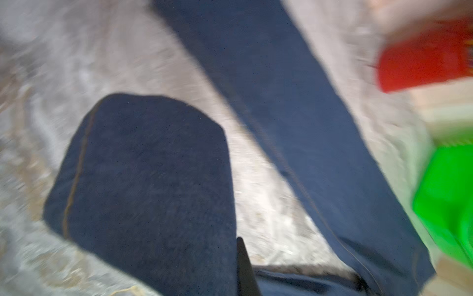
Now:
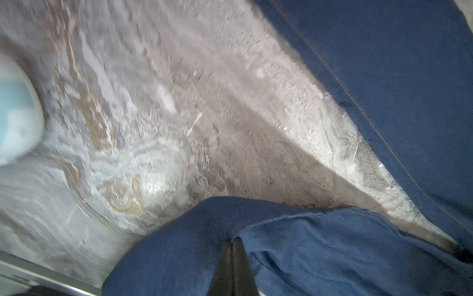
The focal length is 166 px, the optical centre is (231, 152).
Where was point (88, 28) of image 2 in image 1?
[44, 94]
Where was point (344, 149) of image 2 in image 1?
[283, 207]
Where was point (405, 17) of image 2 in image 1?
[322, 114]
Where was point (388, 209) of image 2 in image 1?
[313, 251]
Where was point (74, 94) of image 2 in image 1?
[13, 160]
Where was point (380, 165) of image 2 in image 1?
[307, 217]
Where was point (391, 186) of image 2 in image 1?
[315, 234]
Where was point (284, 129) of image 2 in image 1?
[237, 192]
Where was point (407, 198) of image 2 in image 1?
[326, 242]
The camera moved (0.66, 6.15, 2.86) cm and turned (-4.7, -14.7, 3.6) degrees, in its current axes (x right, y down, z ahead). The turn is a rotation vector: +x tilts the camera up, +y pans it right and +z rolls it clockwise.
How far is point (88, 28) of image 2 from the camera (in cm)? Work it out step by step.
In image 1: (44, 94)
Lens distortion: small, but non-square pixels can throw off triangulation
Estimated depth ~ 16.9 cm
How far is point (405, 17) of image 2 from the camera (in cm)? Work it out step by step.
In image 1: (322, 114)
Lens distortion: small, but non-square pixels can throw off triangulation
Estimated depth ~ 20.8 cm
